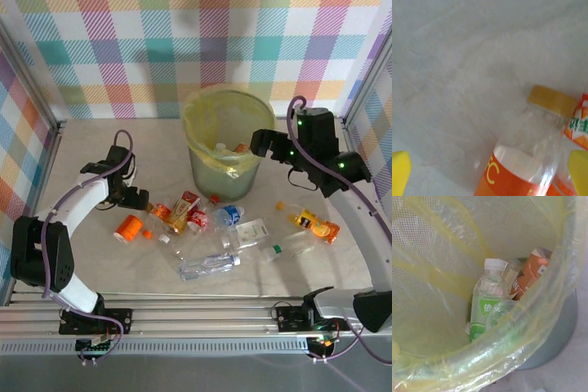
I want to know how far pixel x=561, y=379 is from the camera.
1) 385 mm
2) 708 mm
1
Would you say the bin at x=571, y=241 lies more than 400 mm from where the camera is?
1) Yes
2) No
2
For this image, is pixel x=430, y=365 less than 70 mm away from the camera?
1) Yes
2) No
2
How far back from the lens is pixel x=457, y=310?
1) 441 mm
2) 208 mm
1
How do pixel x=427, y=382 and pixel x=445, y=210 compare, which is closer to the camera?
1) pixel x=427, y=382
2) pixel x=445, y=210
1
From the camera, how far is pixel x=507, y=335?
1) 106 mm
2) 153 mm
2
Report the depth value at pixel x=408, y=331.
1) 303 mm
2) 147 mm
1
